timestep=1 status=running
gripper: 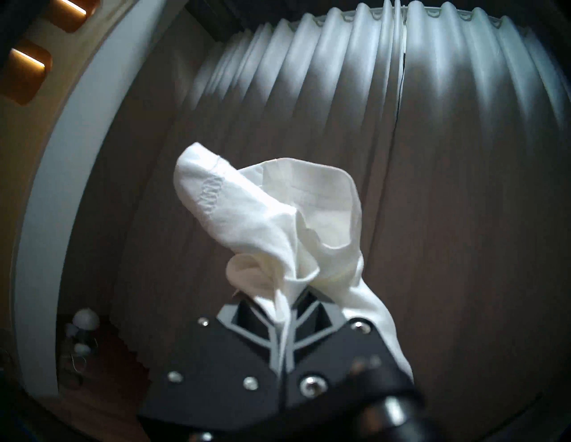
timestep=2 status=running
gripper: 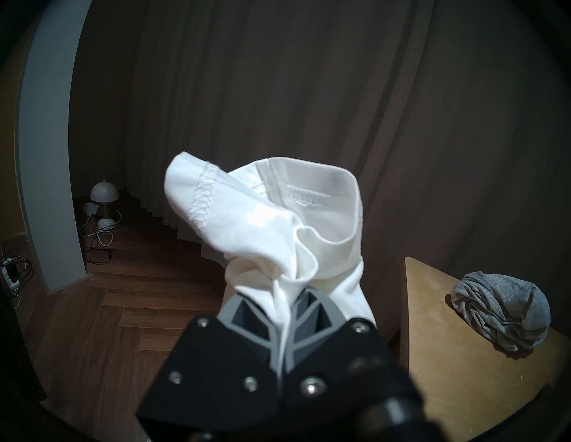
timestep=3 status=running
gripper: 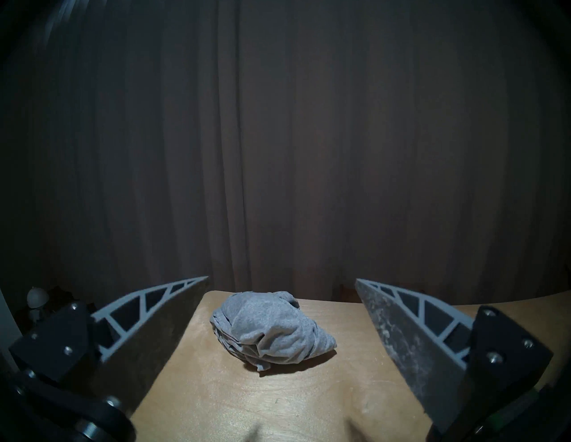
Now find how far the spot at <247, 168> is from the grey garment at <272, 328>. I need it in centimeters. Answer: Around 71.7cm.
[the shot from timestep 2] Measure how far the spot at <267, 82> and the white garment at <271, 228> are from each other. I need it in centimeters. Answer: roughly 101.2cm
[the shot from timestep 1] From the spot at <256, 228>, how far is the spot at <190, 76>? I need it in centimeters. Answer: About 251.6cm.
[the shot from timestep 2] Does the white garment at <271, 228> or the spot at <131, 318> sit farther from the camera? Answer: The spot at <131, 318> is the more distant one.
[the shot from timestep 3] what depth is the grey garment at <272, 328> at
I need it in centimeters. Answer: About 23.2cm from the camera.
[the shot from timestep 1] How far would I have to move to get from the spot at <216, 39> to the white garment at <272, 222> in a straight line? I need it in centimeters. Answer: 286.5cm
